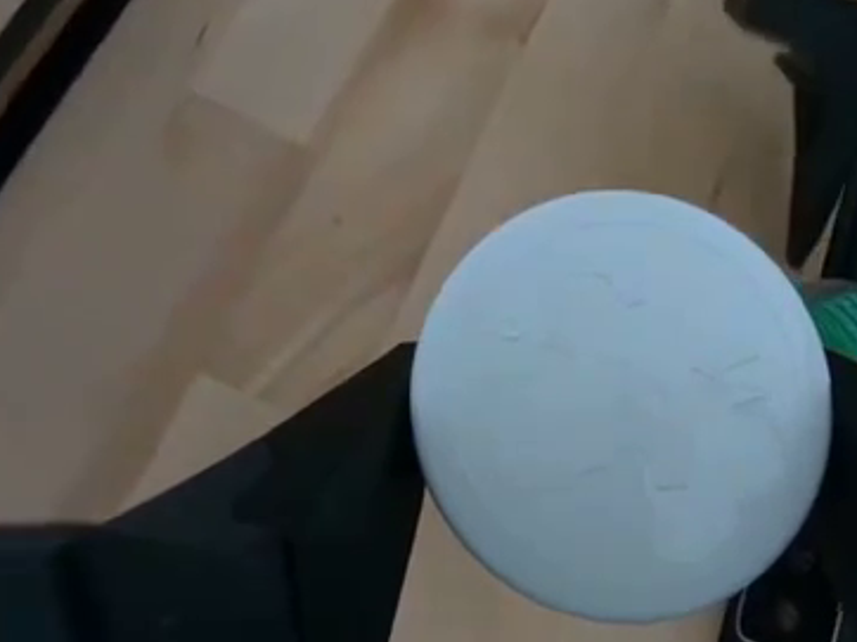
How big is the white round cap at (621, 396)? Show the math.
Real size ≈ 4.9 cm
Edges: (621, 193), (621, 619)
Size in pixels = 619 - 193 = 426 px
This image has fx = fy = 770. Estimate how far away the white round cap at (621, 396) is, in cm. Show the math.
Distance from the camera = focal length × real size / size in pixels = 770 × 4.9 / 426 = 8.9 cm
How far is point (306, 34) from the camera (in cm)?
26.5
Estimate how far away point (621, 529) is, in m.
0.08
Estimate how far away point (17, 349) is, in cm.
21.5
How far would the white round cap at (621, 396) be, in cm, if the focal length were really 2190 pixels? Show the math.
Distance from the camera = focal length × real size / size in pixels = 2190 × 4.9 / 426 = 25.2 cm
